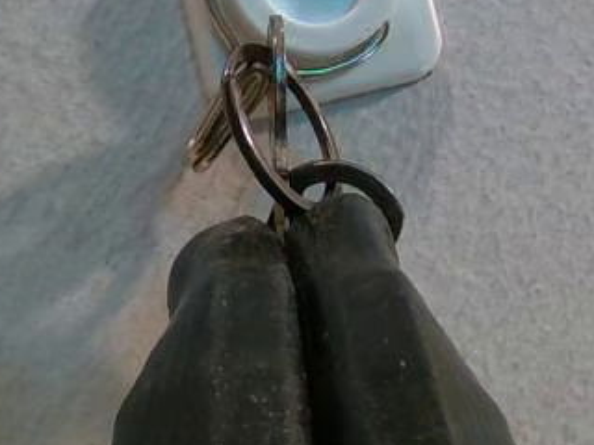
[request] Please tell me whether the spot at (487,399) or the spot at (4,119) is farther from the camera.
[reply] The spot at (4,119).
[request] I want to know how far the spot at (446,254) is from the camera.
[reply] 143 millimeters.
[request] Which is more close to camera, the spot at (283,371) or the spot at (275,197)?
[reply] The spot at (283,371).
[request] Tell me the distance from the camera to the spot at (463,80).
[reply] 143 millimeters.
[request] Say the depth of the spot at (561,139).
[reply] 148 millimeters.
